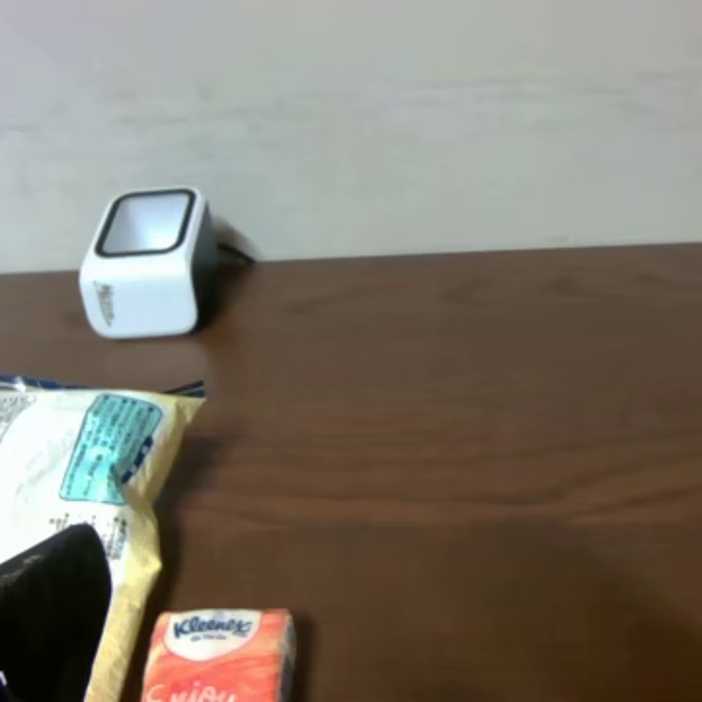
is the orange tissue pack more right than the gripper fingers
Format: JSON -> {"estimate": false}
how far ahead of the gripper tips is the orange tissue pack along its axis
Use centimeters. Round it. Format: JSON -> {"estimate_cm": 9}
Along the gripper frame's vertical axis, how far is the orange tissue pack from where the gripper points, in centimeters? Round it. Format: JSON Count up as positive. -> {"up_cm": -12}
